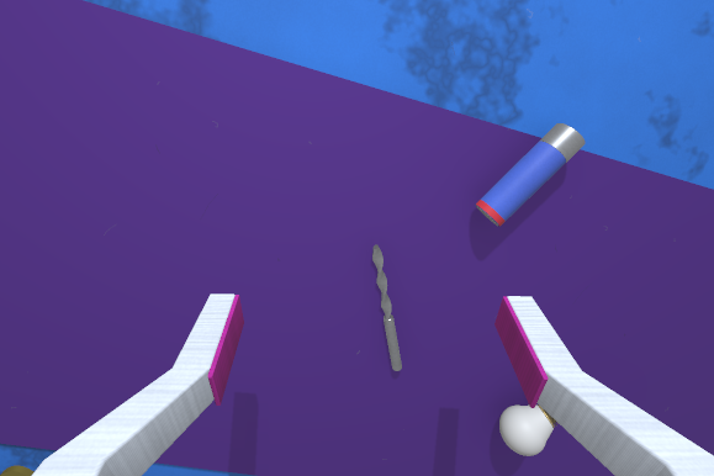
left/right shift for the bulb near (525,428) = Right 3.3 inches.
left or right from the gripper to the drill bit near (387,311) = Right.
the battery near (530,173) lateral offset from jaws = Right 2.8 inches.
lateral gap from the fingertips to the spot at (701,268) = Right 7.0 inches.
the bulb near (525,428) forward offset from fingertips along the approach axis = 0.4 inches.
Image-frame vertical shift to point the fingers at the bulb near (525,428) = Down.
